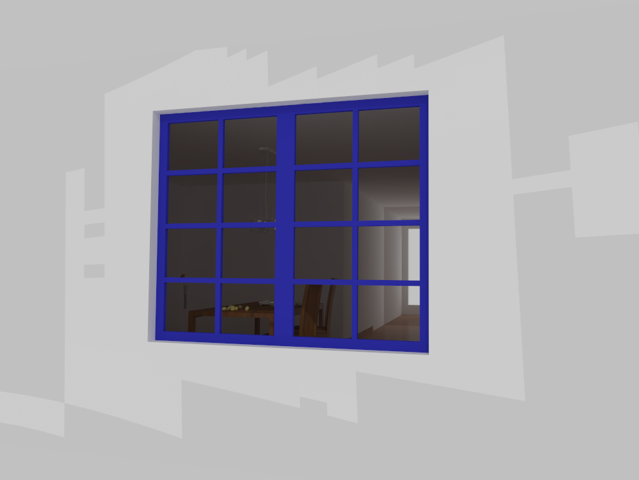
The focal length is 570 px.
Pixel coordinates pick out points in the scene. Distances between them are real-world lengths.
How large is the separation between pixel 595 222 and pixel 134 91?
2.79m

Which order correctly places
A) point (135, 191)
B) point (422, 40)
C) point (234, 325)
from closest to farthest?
point (422, 40) < point (135, 191) < point (234, 325)

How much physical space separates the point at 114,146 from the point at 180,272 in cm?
576

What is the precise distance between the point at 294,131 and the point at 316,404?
5.20 ft

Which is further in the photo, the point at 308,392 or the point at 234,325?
the point at 234,325

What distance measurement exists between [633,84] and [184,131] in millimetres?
3981

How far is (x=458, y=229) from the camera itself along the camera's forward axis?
3.01 meters

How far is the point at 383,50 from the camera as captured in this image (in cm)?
317

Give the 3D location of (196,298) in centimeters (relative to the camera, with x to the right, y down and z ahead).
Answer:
(-198, 95, 914)

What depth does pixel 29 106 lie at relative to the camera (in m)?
3.82

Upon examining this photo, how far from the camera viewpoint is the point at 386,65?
3.16 meters

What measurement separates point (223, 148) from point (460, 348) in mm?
1831

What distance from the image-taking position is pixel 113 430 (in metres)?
3.51

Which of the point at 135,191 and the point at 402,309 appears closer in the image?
the point at 135,191

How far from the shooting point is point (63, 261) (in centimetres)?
367

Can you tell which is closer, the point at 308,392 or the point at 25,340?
the point at 308,392

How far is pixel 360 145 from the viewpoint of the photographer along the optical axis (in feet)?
20.0

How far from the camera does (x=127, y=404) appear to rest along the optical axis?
11.5ft

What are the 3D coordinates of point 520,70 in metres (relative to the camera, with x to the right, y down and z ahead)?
(1.05, -0.88, 2.97)

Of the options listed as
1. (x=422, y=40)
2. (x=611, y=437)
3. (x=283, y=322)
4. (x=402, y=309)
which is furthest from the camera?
(x=402, y=309)

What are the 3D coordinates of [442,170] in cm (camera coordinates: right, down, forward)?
(66, -37, 305)

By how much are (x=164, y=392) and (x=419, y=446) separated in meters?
1.53

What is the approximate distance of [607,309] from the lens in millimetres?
2794
